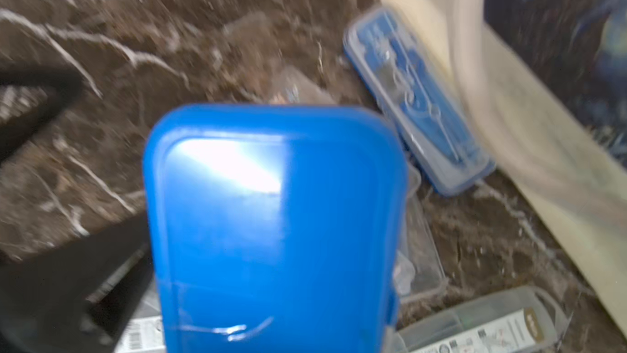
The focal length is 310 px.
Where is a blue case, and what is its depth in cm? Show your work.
Position in the image: (384, 51)
Endpoints: (363, 15), (469, 186)
Span in the image = sqrt((469 - 363)^2 + (186 - 15)^2) = 201 px
Actual span: about 15.8 cm
Depth = focal length * actual span / span in the image = 310 * 15.8 / 201 = 24.4 cm
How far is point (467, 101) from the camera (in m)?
0.139
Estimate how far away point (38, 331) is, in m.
0.083
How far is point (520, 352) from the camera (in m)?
0.223
